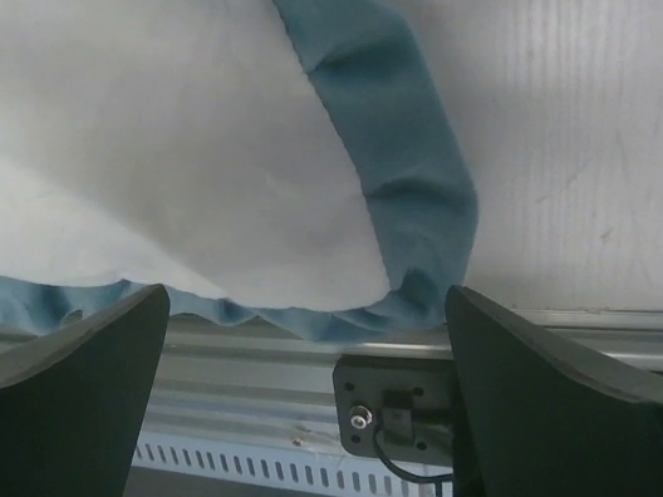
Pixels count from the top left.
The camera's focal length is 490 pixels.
[request] The spot at (501, 448) — depth (cm)?
[reply] ~11.0 centimetres.
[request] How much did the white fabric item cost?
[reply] Can't tell from the photo.
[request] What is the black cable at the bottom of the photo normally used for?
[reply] A cable like that normally carries electrical power or signals.
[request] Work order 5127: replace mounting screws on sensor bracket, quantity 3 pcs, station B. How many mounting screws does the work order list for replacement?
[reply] The work order lists 3 mounting screws.
[request] camera to the spot at (489, 49) distance pls
(in cm)
[reply] ~20.7 centimetres.
[request] Tell me how far into the scene the spot near (408, 180) sits, measured from the camera. (in cm)
[reply] ~20.2 centimetres.
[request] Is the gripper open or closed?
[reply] Open.
